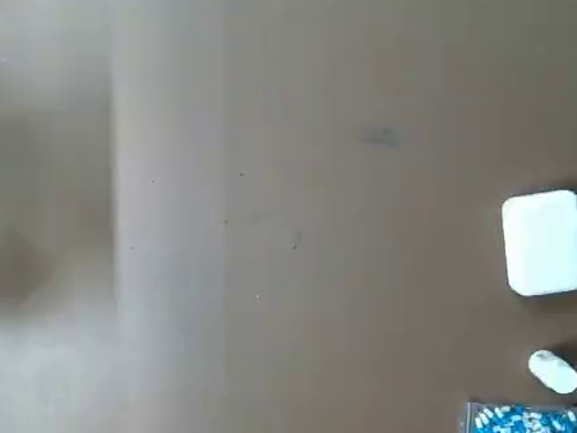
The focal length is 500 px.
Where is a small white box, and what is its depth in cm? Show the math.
Position in the image: (540, 221)
Opposite edges: (539, 193), (549, 292)
Span in the image = √((549 - 539)² + (292 - 193)²) = 100 px
True span ≈ 10.6 cm
Distance from the camera = focal length · true span / span in the image = 500 · 10.6 / 100 = 53.0 cm
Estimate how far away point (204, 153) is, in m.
0.557
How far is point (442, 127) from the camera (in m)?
0.541
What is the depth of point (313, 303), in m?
0.575
